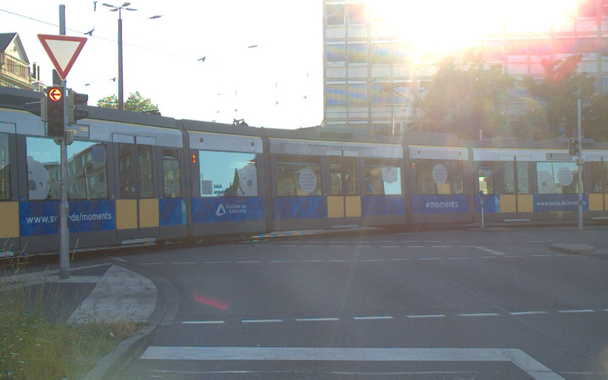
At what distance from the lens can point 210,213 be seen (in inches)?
731

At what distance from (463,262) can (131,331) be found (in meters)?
9.14

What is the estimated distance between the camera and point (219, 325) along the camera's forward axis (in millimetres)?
7755

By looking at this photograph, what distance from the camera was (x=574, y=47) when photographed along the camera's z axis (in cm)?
5449

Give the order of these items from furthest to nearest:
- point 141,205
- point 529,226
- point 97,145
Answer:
point 529,226 → point 141,205 → point 97,145

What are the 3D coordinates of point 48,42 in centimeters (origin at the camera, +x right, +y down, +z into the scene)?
(-429, -237, 1136)

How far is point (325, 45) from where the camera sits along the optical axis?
55435 mm

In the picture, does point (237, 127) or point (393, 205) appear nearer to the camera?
point (237, 127)

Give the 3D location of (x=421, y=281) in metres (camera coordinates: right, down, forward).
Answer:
(2.01, 1.50, 11.84)

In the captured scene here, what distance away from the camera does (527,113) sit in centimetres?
4840

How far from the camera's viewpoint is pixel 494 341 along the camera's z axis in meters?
7.07

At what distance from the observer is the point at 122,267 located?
44.4 feet

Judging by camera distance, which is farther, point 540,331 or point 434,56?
point 434,56

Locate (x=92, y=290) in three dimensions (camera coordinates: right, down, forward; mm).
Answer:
(-3229, 1469, 10351)

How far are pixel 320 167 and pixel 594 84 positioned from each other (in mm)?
40142

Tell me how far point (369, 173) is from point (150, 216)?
39.4 ft

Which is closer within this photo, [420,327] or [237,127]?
[420,327]

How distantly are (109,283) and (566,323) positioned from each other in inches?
272

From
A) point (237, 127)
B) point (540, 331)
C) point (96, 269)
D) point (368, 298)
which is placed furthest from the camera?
point (237, 127)

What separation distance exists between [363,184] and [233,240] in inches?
210

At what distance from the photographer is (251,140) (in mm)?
20077

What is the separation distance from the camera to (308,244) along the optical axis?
1939 cm

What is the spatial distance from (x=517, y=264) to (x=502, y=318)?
6176 millimetres
